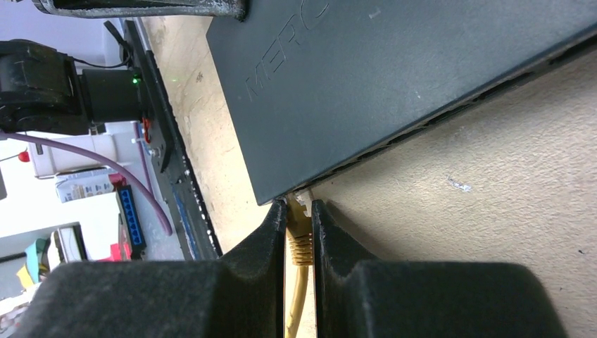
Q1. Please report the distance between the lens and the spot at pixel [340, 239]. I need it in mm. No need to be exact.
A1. 94 millimeters

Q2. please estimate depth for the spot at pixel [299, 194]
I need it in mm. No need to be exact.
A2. 168 millimeters

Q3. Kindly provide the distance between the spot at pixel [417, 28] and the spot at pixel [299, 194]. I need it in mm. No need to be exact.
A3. 110 millimeters

